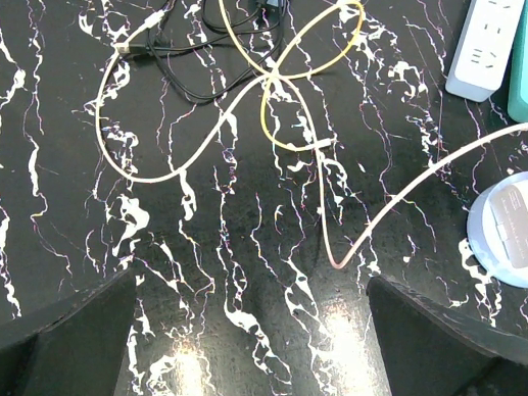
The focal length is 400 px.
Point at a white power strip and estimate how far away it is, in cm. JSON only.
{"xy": [484, 50], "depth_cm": 37.7}
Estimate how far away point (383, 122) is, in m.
0.39
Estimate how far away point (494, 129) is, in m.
0.39
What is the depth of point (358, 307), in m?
0.35
